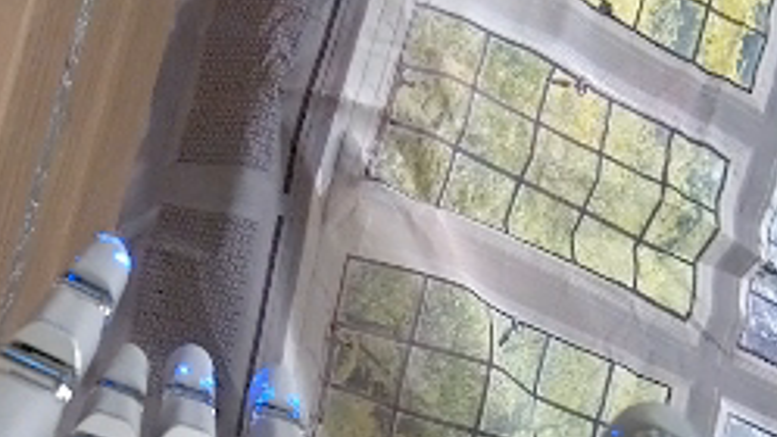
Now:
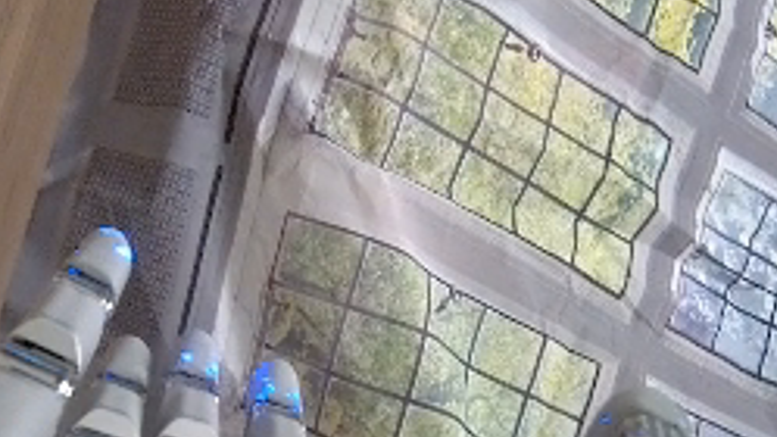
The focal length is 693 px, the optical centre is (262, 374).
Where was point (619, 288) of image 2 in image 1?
[685, 310]
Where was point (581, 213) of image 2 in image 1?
[640, 238]
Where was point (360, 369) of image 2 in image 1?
[426, 404]
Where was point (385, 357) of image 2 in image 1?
[450, 390]
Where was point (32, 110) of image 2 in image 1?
[107, 176]
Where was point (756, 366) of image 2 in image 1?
out of view
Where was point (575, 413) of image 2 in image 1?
out of view
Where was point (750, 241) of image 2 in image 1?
out of view
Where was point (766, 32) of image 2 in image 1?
out of view
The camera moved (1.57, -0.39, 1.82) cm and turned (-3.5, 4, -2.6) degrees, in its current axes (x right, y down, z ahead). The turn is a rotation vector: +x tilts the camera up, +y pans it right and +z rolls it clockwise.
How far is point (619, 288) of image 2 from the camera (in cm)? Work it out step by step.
Match in image 1: (685, 310)
Lens distortion: small
With the camera's turn undone = (685, 310) rotated by (3.5, -4, 2.6) degrees = (627, 288)
Shift in x = 627 − 619 = 8 px, too small to triangulate
Depth by eye ≈ 67.3 cm
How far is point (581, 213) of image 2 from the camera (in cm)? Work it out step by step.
Match in image 1: (640, 238)
Lens distortion: small, but non-square pixels can throw off triangulation
Depth by eye ≈ 65.5 cm
